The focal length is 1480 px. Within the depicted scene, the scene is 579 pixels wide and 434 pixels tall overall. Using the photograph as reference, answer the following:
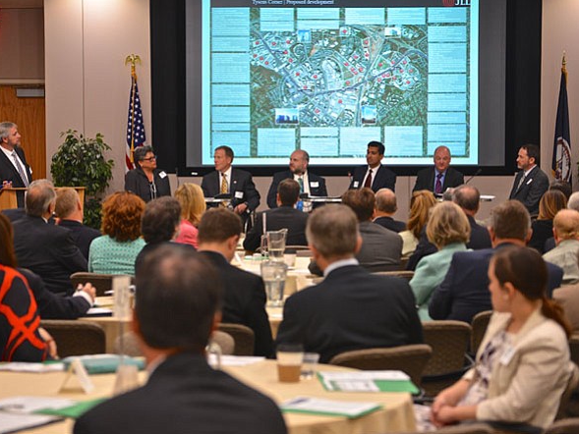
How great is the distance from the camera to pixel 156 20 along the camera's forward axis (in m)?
19.9

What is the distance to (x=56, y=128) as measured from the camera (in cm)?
2003

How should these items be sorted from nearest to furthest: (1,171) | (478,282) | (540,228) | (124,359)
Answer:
1. (124,359)
2. (478,282)
3. (540,228)
4. (1,171)

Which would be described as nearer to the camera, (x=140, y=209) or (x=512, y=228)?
(x=512, y=228)

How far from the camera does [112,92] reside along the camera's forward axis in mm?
20063

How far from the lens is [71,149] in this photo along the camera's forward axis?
1943cm

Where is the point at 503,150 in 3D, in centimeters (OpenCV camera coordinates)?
(286, -89, 1983)

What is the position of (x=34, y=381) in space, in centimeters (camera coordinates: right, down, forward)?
(-86, 56, 501)

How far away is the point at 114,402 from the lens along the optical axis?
280 centimetres

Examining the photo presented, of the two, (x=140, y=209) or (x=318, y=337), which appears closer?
(x=318, y=337)

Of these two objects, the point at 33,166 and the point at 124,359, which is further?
the point at 33,166

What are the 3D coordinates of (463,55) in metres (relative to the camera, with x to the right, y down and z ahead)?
(2.29, -2.13, 19.51)

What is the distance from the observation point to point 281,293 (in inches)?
310

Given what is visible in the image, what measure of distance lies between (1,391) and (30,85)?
55.7 feet

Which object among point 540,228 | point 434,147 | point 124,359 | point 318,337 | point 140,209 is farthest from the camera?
point 434,147

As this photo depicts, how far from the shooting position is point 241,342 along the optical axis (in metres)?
6.26

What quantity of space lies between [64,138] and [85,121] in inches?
14.5

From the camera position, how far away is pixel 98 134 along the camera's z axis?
1986 cm

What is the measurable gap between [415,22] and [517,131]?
2.09 m

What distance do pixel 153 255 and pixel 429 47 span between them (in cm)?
1664

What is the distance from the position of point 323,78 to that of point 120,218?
10554 mm

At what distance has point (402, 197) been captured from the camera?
65.5 feet

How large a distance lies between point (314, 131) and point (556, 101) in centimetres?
336
